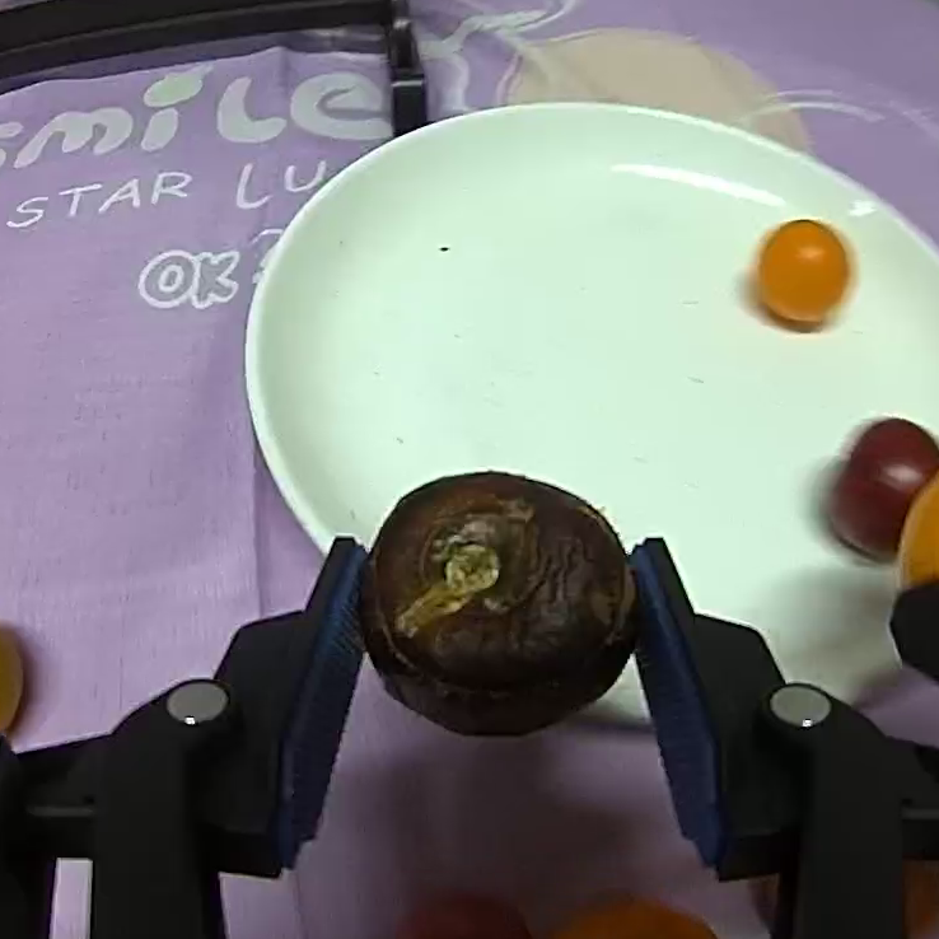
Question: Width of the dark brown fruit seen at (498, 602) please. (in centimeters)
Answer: 3.8

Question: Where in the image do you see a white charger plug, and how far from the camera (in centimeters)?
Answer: not in the image

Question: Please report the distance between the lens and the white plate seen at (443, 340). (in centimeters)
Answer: 26.4

